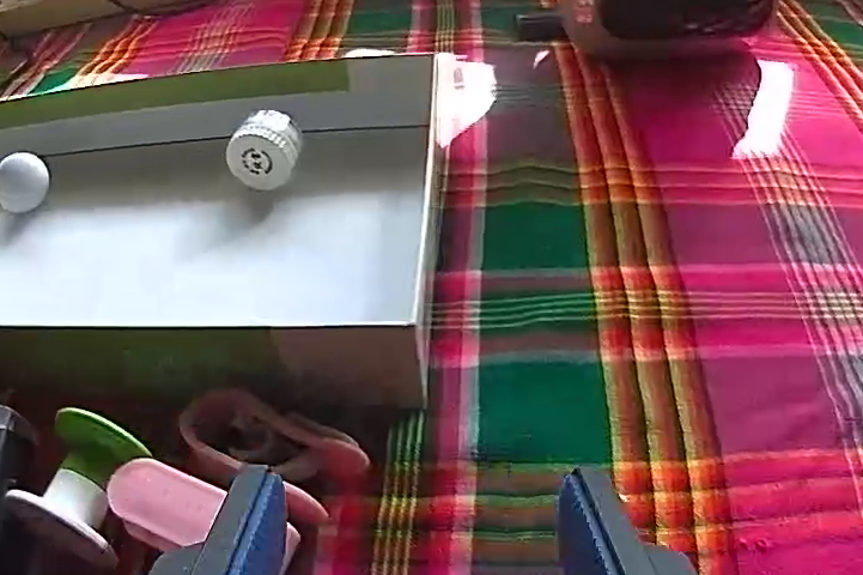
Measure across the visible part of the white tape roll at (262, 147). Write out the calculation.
True span ≈ 3.2 cm
Opposite edges: (253, 190), (273, 110)
Span in the image = √((273 - 253)² + (190 - 110)²) = 82 px
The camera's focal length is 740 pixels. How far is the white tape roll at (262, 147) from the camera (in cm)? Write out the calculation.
Depth = focal length × true span / span in the image = 740 × 3.2 / 82 = 28.9 cm
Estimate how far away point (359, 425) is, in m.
0.204
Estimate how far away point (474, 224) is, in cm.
26.3
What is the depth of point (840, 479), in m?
0.175
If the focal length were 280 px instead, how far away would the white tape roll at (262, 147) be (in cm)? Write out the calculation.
Depth = focal length × true span / span in the image = 280 × 3.2 / 82 = 10.9 cm
